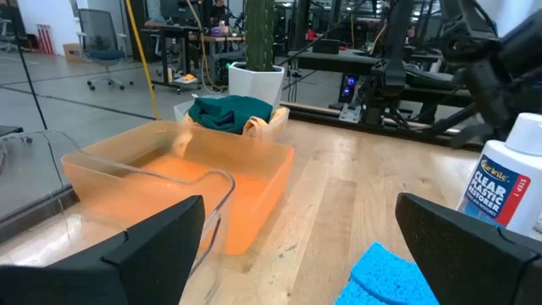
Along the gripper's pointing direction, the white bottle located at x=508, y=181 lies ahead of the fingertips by 0.11 m.
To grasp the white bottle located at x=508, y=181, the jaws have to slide right.
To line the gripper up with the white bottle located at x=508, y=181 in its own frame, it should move 0.19 m to the right and 0.04 m down.
